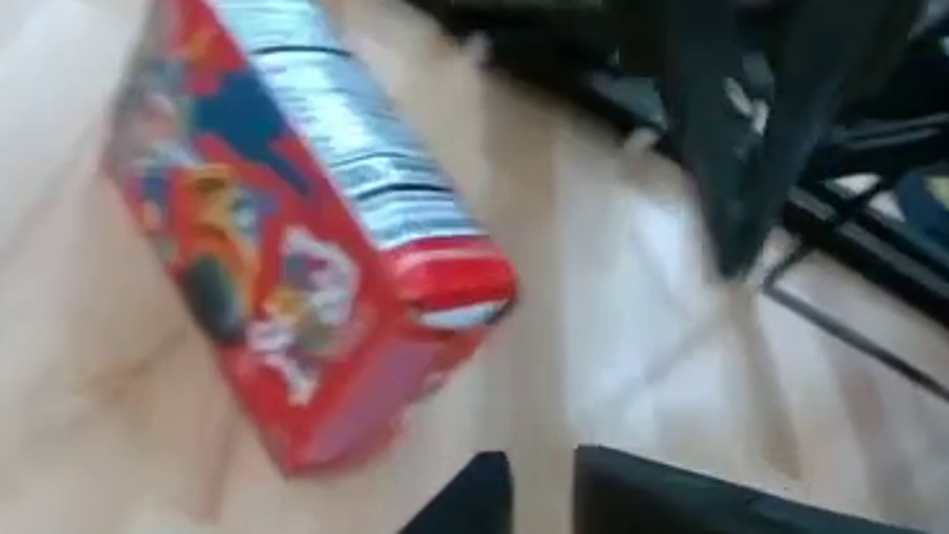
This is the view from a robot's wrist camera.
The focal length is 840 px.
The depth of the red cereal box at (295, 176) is 8.0 in.
